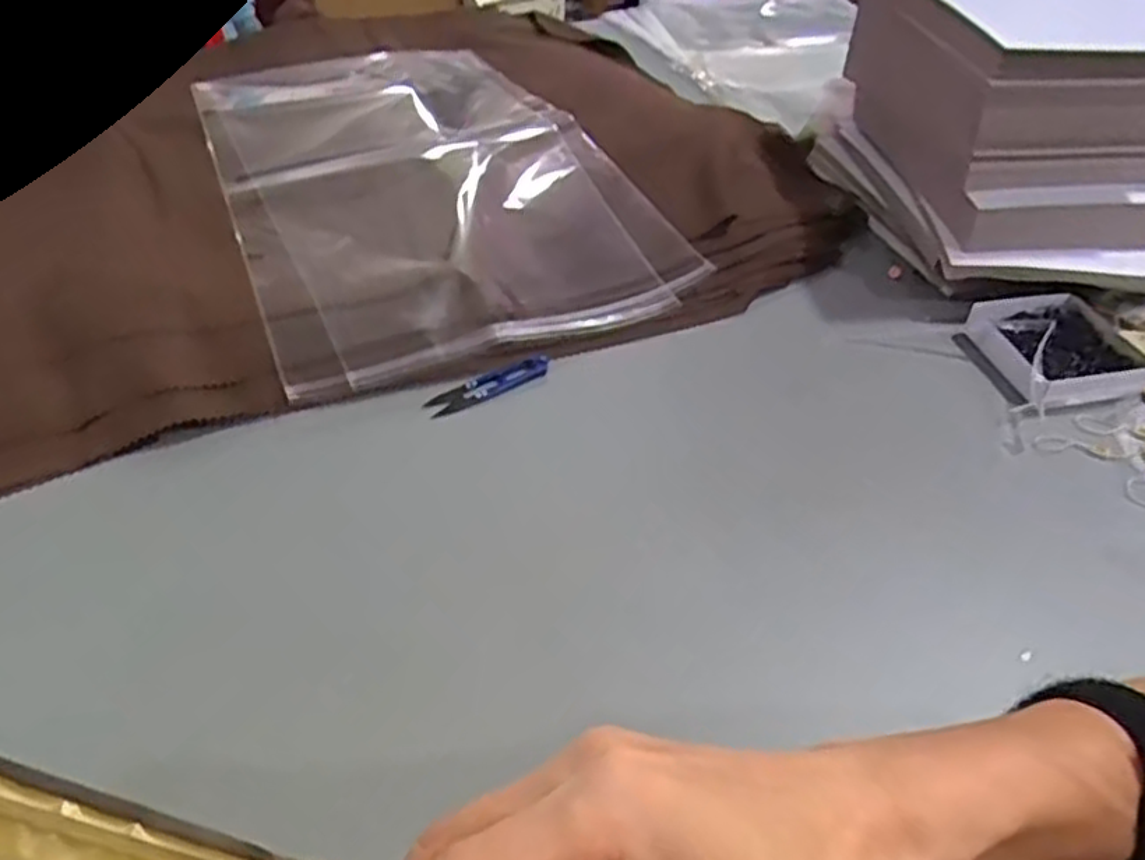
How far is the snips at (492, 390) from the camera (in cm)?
65.1
